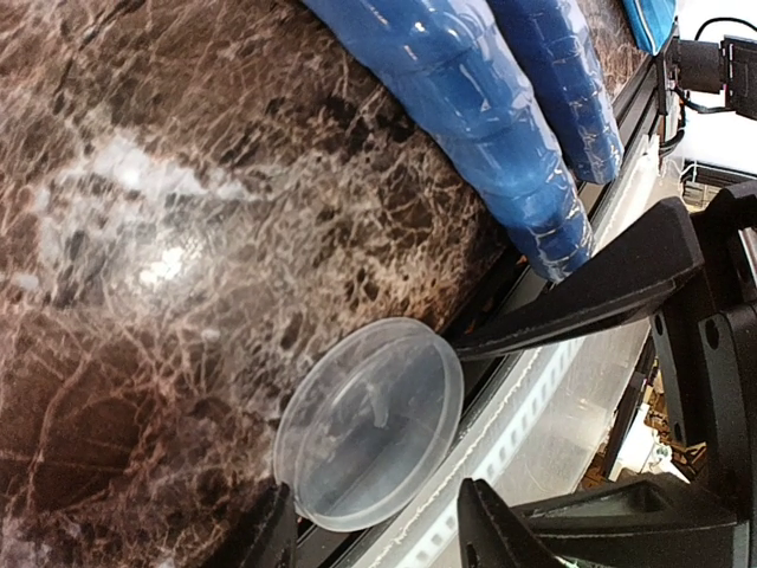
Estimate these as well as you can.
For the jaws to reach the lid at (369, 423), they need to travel 0.2 centimeters to the left, 1.0 centimeters up and 1.9 centimeters forward.
